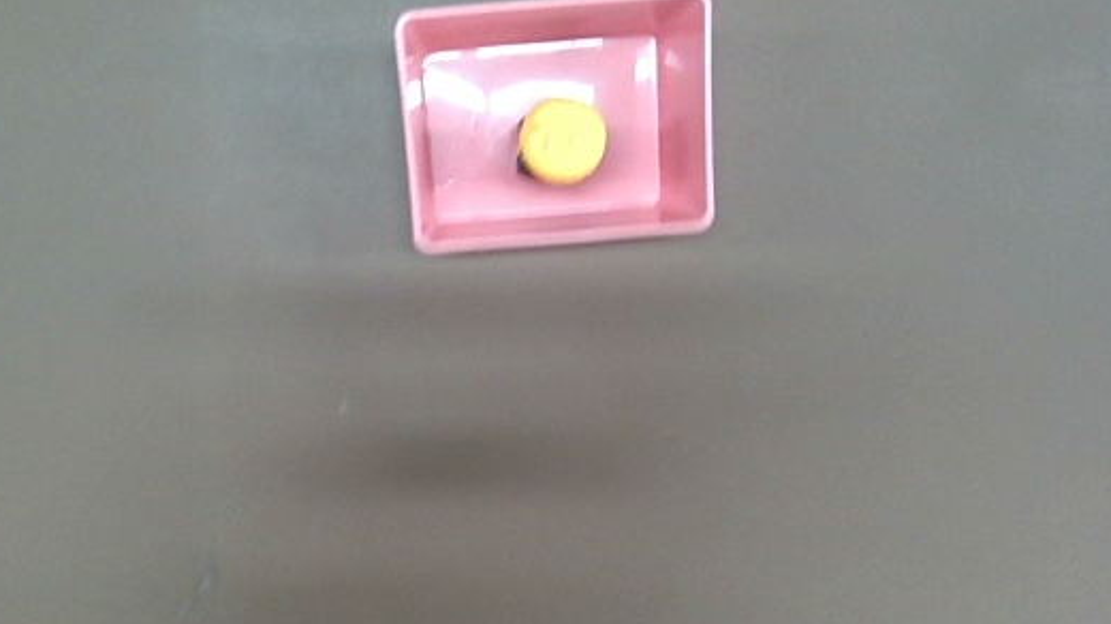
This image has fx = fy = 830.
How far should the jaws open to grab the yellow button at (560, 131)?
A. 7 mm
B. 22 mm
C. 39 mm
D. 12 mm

C

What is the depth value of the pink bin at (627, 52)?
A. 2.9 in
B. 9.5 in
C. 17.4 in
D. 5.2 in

C

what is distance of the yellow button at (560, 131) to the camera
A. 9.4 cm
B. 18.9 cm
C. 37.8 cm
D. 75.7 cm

C

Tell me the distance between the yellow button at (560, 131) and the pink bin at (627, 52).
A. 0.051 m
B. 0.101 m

B

